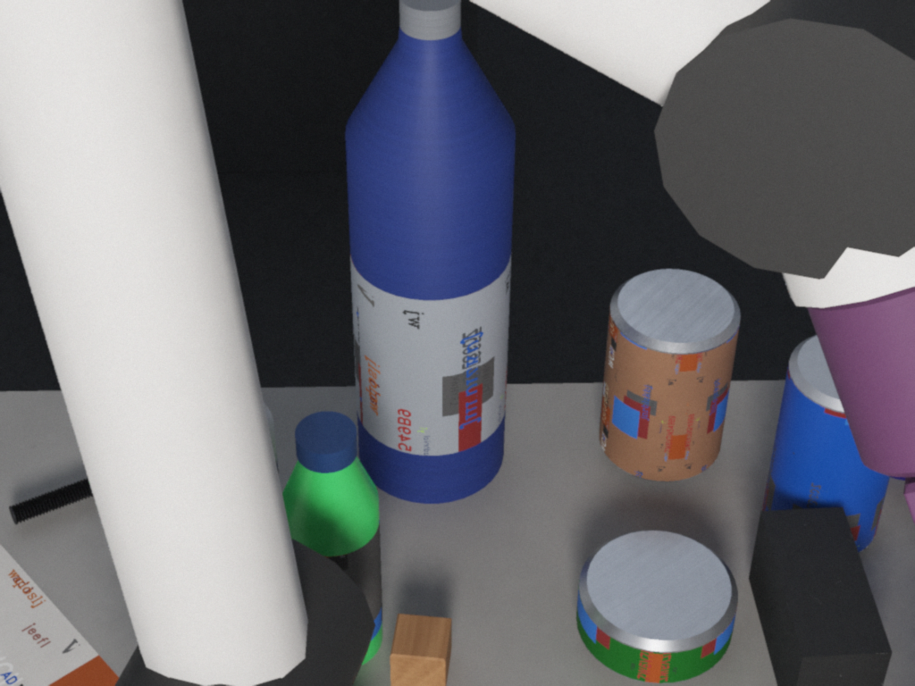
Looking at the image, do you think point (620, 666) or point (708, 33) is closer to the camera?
point (708, 33)

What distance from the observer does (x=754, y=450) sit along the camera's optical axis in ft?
3.38

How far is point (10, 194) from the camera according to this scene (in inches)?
22.12

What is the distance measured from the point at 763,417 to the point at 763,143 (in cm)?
54.3

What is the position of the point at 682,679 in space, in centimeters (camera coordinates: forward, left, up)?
(89.0, -11.8, -17.7)

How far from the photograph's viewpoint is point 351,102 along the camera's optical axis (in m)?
2.48

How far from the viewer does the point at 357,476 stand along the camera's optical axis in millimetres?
830

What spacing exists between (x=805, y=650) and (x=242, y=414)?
1.157 ft

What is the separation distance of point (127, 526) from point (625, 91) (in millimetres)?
2183

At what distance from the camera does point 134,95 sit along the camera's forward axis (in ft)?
1.75

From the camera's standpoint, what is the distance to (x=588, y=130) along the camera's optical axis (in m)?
2.65

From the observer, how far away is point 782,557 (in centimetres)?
89.1

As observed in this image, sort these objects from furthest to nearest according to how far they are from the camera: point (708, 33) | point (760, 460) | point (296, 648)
point (760, 460)
point (296, 648)
point (708, 33)

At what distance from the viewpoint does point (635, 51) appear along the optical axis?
0.52 meters

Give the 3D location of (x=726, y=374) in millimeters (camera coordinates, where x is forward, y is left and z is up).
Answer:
(966, -153, -18)

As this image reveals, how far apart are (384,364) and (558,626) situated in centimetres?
17.2

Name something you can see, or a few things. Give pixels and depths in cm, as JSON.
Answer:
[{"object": "can", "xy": [667, 374], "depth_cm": 94.7}, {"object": "bottle", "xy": [431, 263], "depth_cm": 87.5}]

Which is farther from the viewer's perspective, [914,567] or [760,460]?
[760,460]
